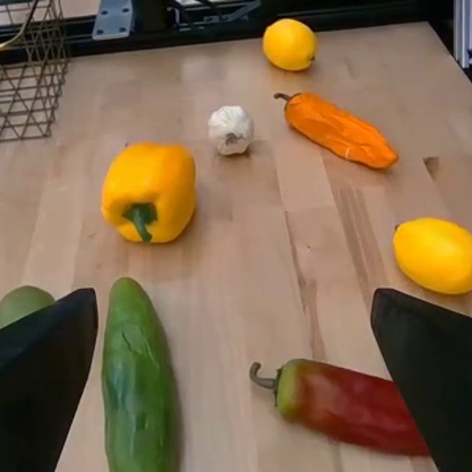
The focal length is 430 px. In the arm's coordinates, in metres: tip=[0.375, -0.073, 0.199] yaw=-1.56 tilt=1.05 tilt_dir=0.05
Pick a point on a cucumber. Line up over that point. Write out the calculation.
Cucumber: at (139, 381)
Going straight down, the gripper lands: below the picture
Gap right in the picture: about -0.058 m
Gap up in the picture: about 0.049 m
Picture right, in the arm's axes = (cos(yaw), sin(yaw)) = (cos(-1.56), sin(-1.56)) = (0.011, -1.000)
Picture up, in the arm's axes = (-sin(yaw), cos(yaw)) = (1.000, 0.011)
Move = gap right * picture right + gap up * picture up = -0.058 * (0.011, -1.000) + 0.049 * (1.000, 0.011) = (0.048, 0.059) m
New position = tip + move = (0.375, -0.073) + (0.048, 0.059) = (0.423, -0.014) m
Length of the move = sqrt(0.048^2 + 0.059^2) = 0.076 m
Lined up already (within 0.02 m)? 0.076 >= 0.02, so no
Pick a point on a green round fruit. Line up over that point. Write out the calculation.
Green round fruit: at (28, 298)
Going straight down, the gripper lands: below the picture
Gap right in the picture: about -0.145 m
Gap up in the picture: about 0.112 m
Picture right, in the arm's axes = (cos(yaw), sin(yaw)) = (cos(-1.56), sin(-1.56)) = (0.011, -1.000)
Picture up, in the arm's axes = (-sin(yaw), cos(yaw)) = (1.000, 0.011)
Move = gap right * picture right + gap up * picture up = -0.145 * (0.011, -1.000) + 0.112 * (1.000, 0.011) = (0.110, 0.146) m
New position = tip + move = (0.375, -0.073) + (0.110, 0.146) = (0.485, 0.073) m
Length of the move = sqrt(0.110^2 + 0.146^2) = 0.183 m
Lined up already (within 0.02 m)? 0.183 >= 0.02, so no
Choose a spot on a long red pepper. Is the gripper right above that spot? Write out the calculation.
Long red pepper: at (339, 401)
Going straight down, the gripper lands: below the picture
Gap right in the picture: about 0.062 m
Gap up in the picture: about 0.034 m
Picture right, in the arm's axes = (cos(yaw), sin(yaw)) = (cos(-1.56), sin(-1.56)) = (0.011, -1.000)
Picture up, in the arm's axes = (-sin(yaw), cos(yaw)) = (1.000, 0.011)
Move = gap right * picture right + gap up * picture up = 0.062 * (0.011, -1.000) + 0.034 * (1.000, 0.011) = (0.035, -0.062) m
New position = tip + move = (0.375, -0.073) + (0.035, -0.062) = (0.410, -0.135) m
Length of the move = sqrt(0.035^2 + (-0.062)^2) = 0.071 m
Lined up (within 0.02 m)? 0.071 >= 0.02, so no
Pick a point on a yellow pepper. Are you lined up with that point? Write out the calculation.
Yellow pepper: at (148, 203)
Going straight down, the gripper lands: below the picture
Gap right in the picture: about -0.059 m
Gap up in the picture: about 0.183 m
Picture right, in the arm's axes = (cos(yaw), sin(yaw)) = (cos(-1.56), sin(-1.56)) = (0.011, -1.000)
Picture up, in the arm's axes = (-sin(yaw), cos(yaw)) = (1.000, 0.011)
Move = gap right * picture right + gap up * picture up = -0.059 * (0.011, -1.000) + 0.183 * (1.000, 0.011) = (0.182, 0.061) m
New position = tip + move = (0.375, -0.073) + (0.182, 0.061) = (0.557, -0.012) m
Length of the move = sqrt(0.182^2 + 0.061^2) = 0.192 m
Lined up (within 0.02 m)? 0.192 >= 0.02, so no
